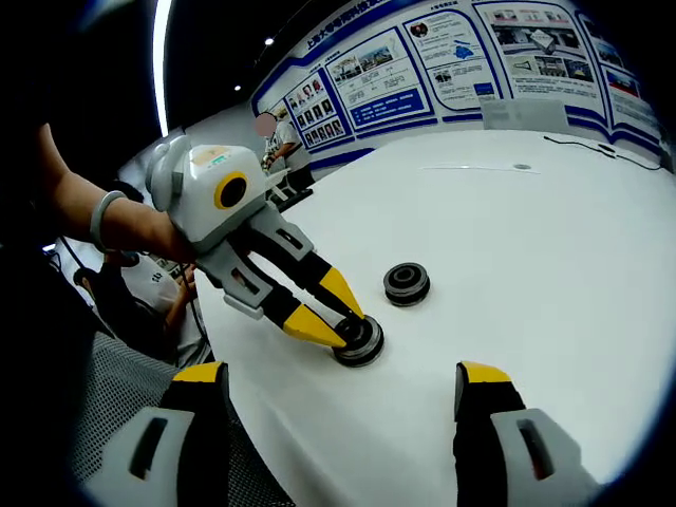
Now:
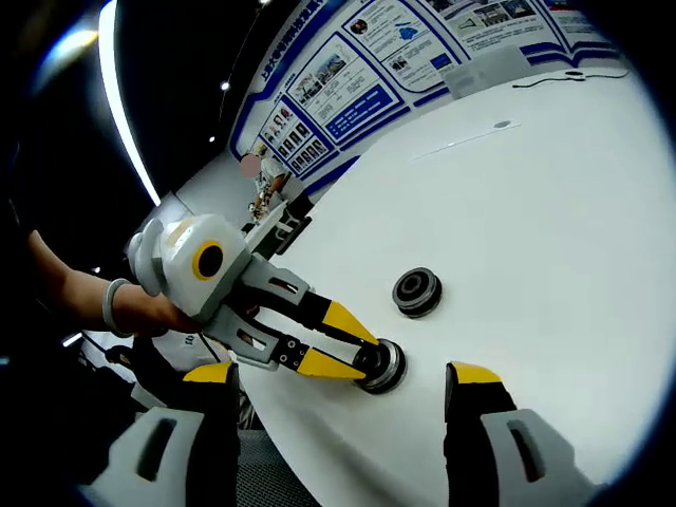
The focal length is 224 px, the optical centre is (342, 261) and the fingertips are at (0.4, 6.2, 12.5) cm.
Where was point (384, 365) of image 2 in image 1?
[364, 340]
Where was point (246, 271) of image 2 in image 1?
[256, 216]
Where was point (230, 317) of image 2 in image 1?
[229, 254]
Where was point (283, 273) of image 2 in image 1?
[291, 227]
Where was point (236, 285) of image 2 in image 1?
[242, 226]
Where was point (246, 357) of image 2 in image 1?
[235, 298]
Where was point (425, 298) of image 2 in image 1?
[414, 290]
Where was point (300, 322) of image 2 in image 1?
[293, 279]
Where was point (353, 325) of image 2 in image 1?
[346, 295]
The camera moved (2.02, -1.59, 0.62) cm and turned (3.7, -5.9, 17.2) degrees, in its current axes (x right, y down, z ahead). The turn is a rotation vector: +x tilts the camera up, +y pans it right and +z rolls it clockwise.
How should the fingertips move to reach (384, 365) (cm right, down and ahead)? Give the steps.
In image 1: (364, 340)
Lens distortion: small
With the camera's turn undone = (364, 340) rotated by (-3.7, 5.9, -17.2) degrees = (414, 344)
Disparity in x = 414 - 384 = 30 px
Pixels from centre = 414 - 342 = 72 px
Depth = (focal length * move right - pixels from centre * move ahead) / disparity = (224 * 2.02 - 72 * 0.62) / 30 = (452.48 - 44.64) / 30 = 407.84 / 30 = 13.6 cm
Right of the camera ~ 2.8 cm
Down from the camera ~ 6.9 cm
Offset = (right, down, depth) - fingertips = (2.8, 6.9, 13.6) - (0.4, 6.2, 12.5) = (2.4, 0.7, 1.1) cm
Would the fingertips close on that exact spot? maybe
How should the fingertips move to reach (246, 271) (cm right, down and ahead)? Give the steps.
In image 1: (256, 216)
Lens distortion: small
With the camera's turn undone = (256, 216) rotated by (-3.7, 5.9, -17.2) degrees = (275, 255)
Disparity in x = 275 - 246 = 29 px
Pixels from centre = 275 - 342 = -67 px
Depth = (focal length * move right - pixels from centre * move ahead) / disparity = (224 * 2.02 - (-67) * 0.62) / 29 = (452.48 - (-41.54)) / 29 = 494.02 / 29 = 17.0 cm
Right of the camera ~ -7.7 cm
Down from the camera ~ 0.9 cm
Offset = (right, down, depth) - fingertips = (-7.7, 0.9, 17.0) - (0.4, 6.2, 12.5) = (-8.1, -5.3, 4.5) cm
Would the fingertips close on that exact spot? no
